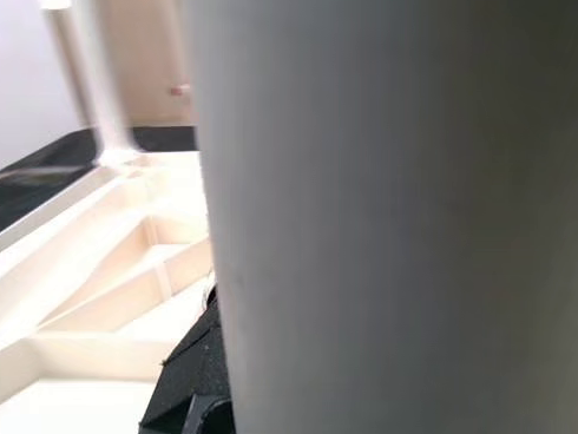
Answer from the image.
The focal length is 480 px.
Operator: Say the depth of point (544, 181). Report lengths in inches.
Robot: It's 1.5 in away.
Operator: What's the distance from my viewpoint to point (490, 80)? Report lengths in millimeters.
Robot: Somewhere near 35 mm.
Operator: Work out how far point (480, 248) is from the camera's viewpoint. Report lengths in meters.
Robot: Point (480, 248) sits about 0.040 m away.
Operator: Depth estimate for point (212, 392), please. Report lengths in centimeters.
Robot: It's 6.5 cm away.
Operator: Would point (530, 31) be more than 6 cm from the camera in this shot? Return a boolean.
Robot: false
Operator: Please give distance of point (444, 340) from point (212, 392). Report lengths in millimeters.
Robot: Best guess: 34 mm.
